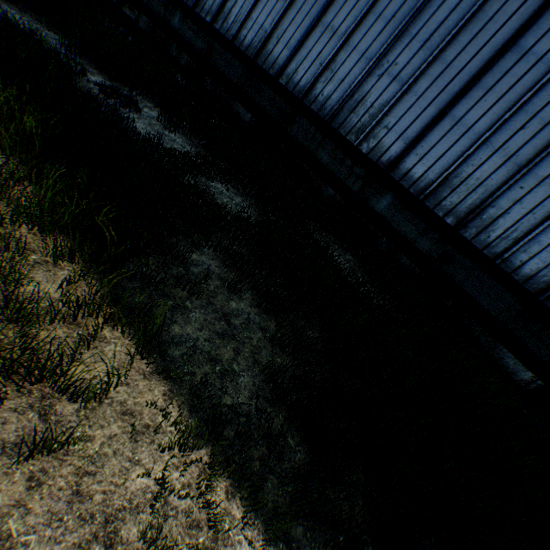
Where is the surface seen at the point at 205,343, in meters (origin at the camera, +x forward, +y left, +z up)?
(3.28, 0.83, -0.82)

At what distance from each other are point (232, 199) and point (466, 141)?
7.45 m

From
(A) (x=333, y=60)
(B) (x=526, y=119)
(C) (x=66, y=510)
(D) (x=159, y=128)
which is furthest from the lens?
(A) (x=333, y=60)

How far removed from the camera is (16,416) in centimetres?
197

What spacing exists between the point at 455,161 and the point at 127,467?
1051 cm

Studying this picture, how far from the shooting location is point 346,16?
9625 millimetres

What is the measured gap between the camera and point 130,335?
284 cm

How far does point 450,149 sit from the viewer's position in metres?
8.53

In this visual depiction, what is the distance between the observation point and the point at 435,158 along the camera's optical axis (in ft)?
28.6

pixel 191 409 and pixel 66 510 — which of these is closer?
pixel 66 510

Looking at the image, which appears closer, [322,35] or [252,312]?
[252,312]

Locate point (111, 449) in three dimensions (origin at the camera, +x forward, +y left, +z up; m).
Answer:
(2.13, 1.27, -1.36)

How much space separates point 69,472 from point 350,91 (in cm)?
1163

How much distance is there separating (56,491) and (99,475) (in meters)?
0.25

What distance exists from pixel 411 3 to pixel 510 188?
6.71m

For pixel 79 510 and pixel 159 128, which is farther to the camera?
pixel 159 128

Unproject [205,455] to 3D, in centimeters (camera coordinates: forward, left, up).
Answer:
(247, 62, -162)

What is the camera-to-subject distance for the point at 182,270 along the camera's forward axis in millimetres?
3908

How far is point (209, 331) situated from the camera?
343cm

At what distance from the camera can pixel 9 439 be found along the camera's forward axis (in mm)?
1872

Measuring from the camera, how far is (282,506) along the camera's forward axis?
2.34 metres

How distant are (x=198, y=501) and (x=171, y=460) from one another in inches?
15.1

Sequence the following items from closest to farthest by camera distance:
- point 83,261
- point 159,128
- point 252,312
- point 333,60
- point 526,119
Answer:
point 83,261 < point 252,312 < point 159,128 < point 526,119 < point 333,60
